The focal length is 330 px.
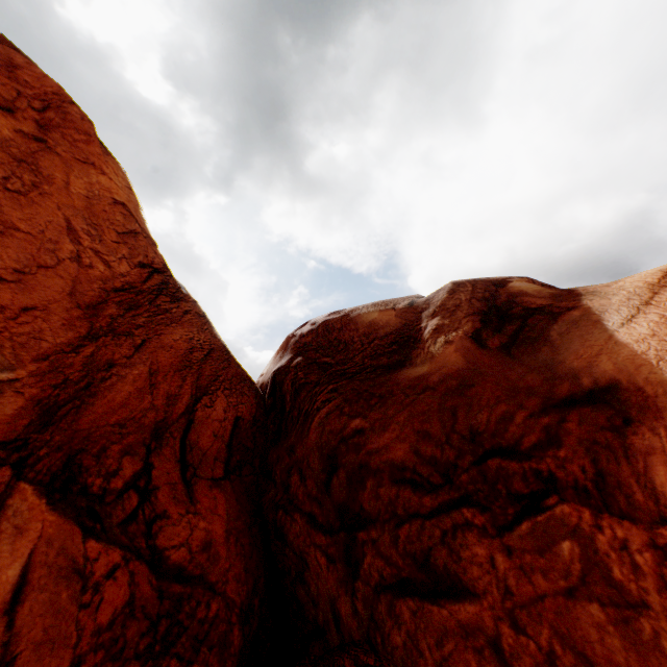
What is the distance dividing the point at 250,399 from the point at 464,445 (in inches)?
285

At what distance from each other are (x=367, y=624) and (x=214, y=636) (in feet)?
10.3

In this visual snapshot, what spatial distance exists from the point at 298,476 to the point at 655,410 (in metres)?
8.17

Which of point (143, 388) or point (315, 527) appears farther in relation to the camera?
point (315, 527)

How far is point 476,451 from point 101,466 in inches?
289

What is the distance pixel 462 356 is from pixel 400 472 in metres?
3.27

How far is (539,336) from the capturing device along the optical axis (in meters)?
8.35

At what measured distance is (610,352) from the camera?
6.84 meters

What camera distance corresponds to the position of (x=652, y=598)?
4.52 m

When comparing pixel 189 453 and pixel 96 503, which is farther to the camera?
pixel 189 453

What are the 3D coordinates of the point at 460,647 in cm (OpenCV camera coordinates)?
(219, 544, 577)

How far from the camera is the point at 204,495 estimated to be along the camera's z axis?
8422 millimetres

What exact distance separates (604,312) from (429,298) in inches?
187

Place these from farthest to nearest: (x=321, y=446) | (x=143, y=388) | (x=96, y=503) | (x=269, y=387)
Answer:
(x=269, y=387) → (x=321, y=446) → (x=143, y=388) → (x=96, y=503)

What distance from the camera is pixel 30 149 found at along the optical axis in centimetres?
820

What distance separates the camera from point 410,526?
22.8 ft

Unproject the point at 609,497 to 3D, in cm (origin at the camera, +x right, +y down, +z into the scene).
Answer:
(437, 260, 529)

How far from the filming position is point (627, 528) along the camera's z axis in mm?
4977

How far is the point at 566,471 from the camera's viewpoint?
5789 millimetres

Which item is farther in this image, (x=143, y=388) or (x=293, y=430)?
(x=293, y=430)

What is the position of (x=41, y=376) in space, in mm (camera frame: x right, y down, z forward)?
(-5633, 833, 6426)

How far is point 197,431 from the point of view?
9.25m

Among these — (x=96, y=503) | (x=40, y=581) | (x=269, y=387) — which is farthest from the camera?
(x=269, y=387)
